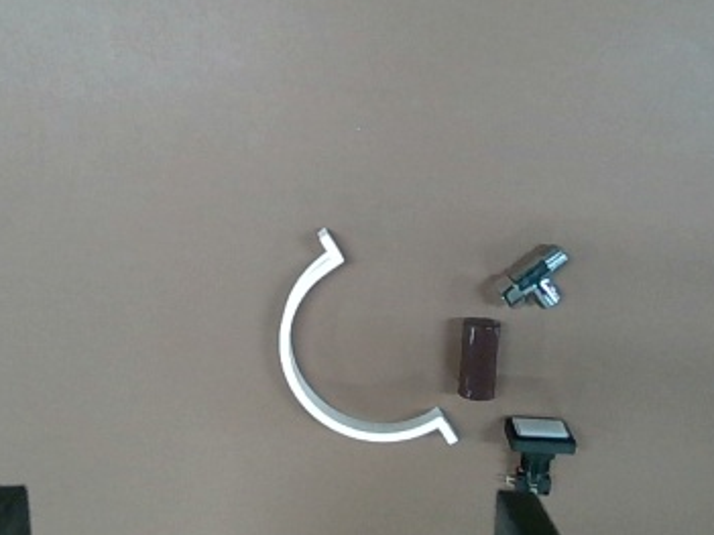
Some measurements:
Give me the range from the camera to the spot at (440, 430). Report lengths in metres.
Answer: ~0.642 metres
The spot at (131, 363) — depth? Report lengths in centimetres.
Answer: ~64.9 centimetres
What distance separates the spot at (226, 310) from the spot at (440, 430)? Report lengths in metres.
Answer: ~0.197 metres
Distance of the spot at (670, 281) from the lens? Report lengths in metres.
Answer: ~0.646 metres
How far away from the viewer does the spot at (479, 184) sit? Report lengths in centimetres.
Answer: ~62.8 centimetres
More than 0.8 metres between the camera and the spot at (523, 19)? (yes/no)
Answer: no
